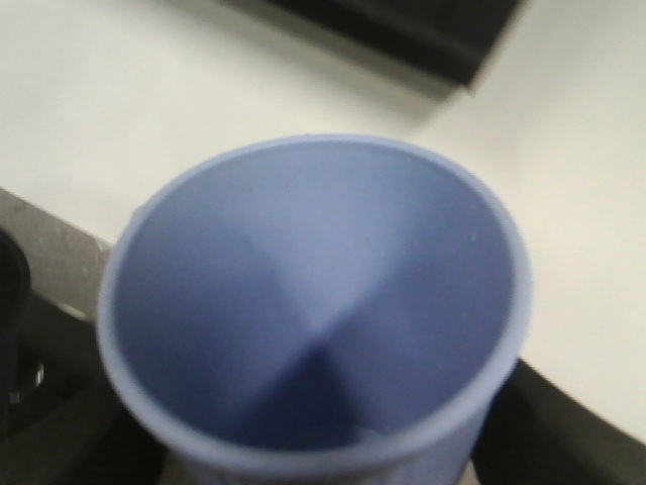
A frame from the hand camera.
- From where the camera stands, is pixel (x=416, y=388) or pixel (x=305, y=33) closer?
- Pixel (x=416, y=388).
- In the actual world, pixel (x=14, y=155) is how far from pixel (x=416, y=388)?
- 0.53 metres.
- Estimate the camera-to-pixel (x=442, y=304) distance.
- 0.12 metres.
